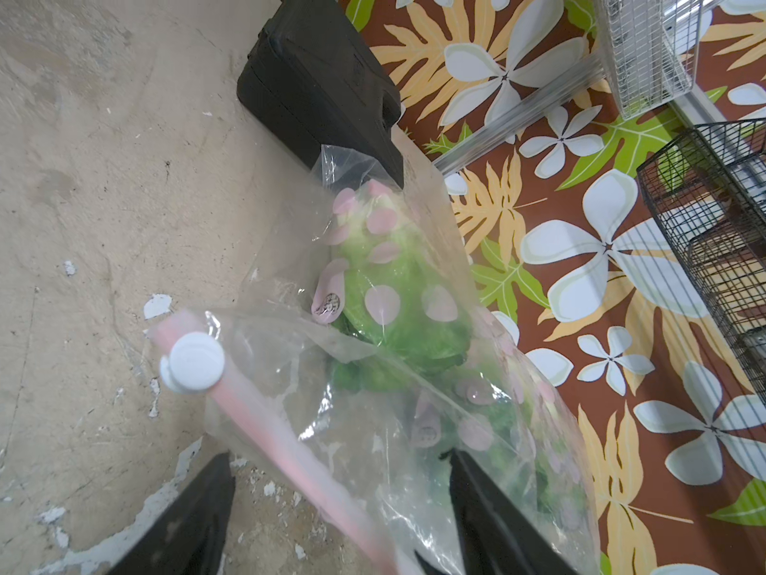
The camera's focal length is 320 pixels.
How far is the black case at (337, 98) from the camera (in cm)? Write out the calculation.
Real size ≈ 18.2 cm
Edge pixels: (262, 27), (400, 158)
Size in the image = √((400 − 262)² + (158 − 27)²) = 190 px
Depth = focal length × real size / size in the image = 320 × 18.2 / 190 = 30.7 cm
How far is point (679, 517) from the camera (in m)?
0.430
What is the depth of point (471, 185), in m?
0.762
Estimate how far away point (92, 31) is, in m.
0.213
